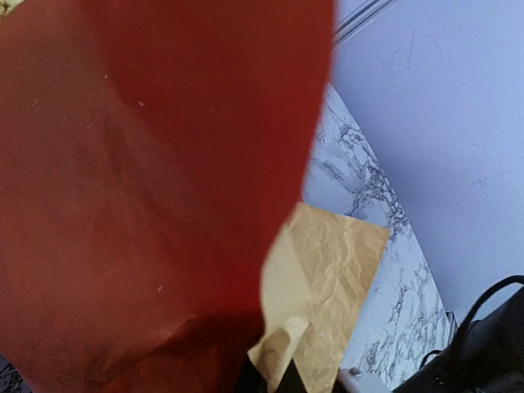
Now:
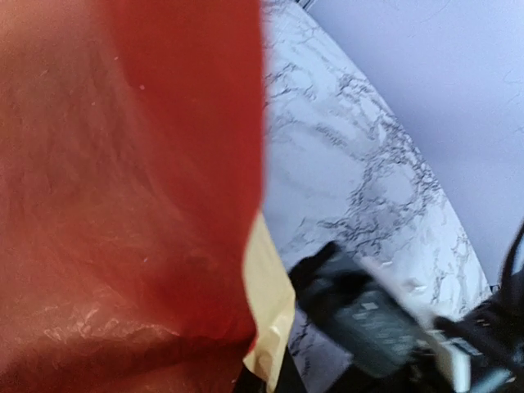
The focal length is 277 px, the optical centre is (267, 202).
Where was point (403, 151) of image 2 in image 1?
[382, 191]
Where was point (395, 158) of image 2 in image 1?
[376, 195]
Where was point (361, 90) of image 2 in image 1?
[355, 138]
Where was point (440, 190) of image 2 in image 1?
[408, 225]
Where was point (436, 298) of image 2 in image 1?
[400, 303]
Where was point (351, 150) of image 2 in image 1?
[346, 184]
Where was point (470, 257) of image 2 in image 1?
[429, 282]
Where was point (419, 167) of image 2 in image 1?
[393, 204]
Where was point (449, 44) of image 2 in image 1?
[430, 109]
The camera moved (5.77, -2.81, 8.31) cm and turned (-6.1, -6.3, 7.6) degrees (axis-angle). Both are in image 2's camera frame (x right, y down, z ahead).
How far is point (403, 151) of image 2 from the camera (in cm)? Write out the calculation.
Same point in image 1: (382, 191)
Lens distortion: too large to triangulate
Depth by eye ≈ 36.1 cm
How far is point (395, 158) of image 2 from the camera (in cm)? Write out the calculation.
Same point in image 1: (376, 195)
Lens distortion: too large to triangulate
Depth by eye ≈ 33.7 cm
